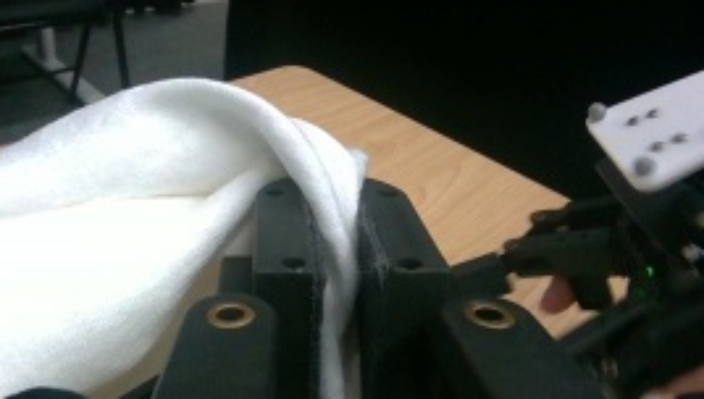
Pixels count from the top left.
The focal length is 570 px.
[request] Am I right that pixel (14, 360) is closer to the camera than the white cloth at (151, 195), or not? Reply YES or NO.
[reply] YES
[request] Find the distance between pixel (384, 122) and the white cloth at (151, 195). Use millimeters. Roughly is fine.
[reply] 497 millimetres
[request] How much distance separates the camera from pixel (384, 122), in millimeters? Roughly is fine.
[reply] 609 millimetres
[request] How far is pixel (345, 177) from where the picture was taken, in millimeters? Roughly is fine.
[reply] 103 millimetres
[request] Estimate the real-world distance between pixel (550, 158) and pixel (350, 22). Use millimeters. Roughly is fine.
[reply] 504 millimetres
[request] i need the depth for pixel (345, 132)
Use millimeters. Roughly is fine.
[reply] 571 millimetres
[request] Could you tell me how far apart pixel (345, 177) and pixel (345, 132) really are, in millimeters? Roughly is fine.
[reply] 471 millimetres
